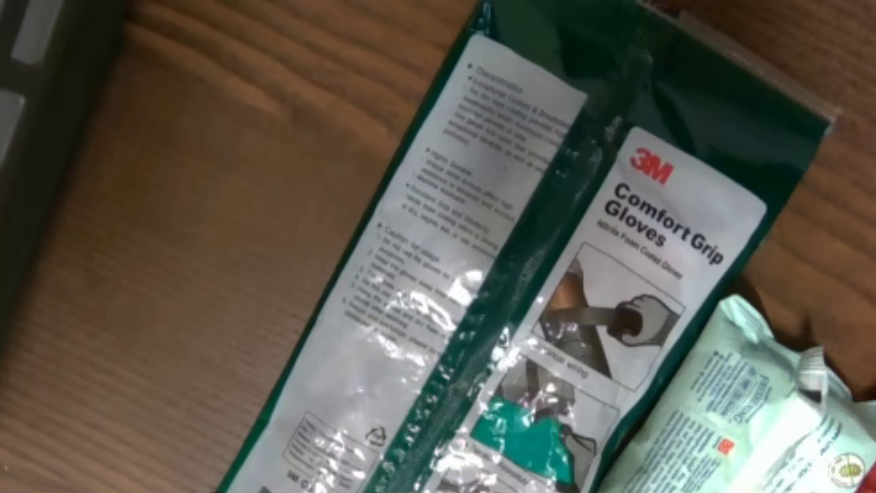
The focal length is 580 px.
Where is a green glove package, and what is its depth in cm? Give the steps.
Pixel: (605, 152)
Endpoints: (347, 253), (627, 428)
Span in pixels = √((627 - 347)² + (428 - 253)²) = 330 px
Physical span ≈ 12.8 cm
Distance = focal length × physical span / span in pixels = 580 × 12.8 / 330 = 22.5 cm
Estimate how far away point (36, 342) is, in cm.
24.6
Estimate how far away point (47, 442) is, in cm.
25.1
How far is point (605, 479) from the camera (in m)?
0.228
